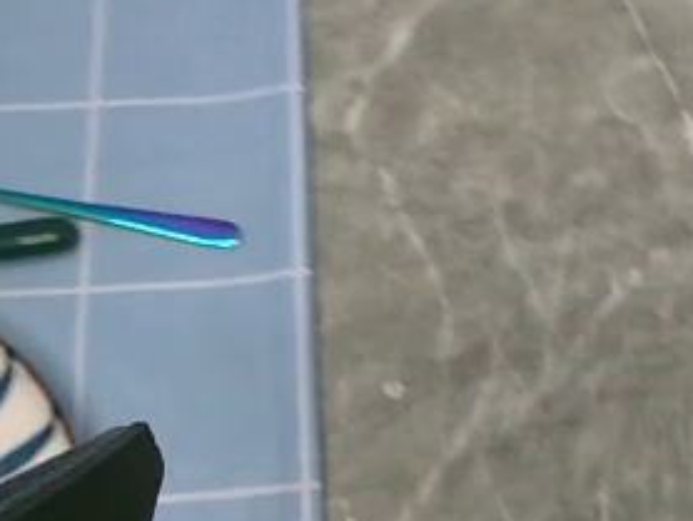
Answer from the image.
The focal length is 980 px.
The z-distance from the camera to the spot at pixel [290, 150] is 40.4 centimeters.
The spot at pixel [243, 405] is at a depth of 36.1 centimeters.
The camera sees the spot at pixel [305, 277] at a depth of 38.0 centimeters.
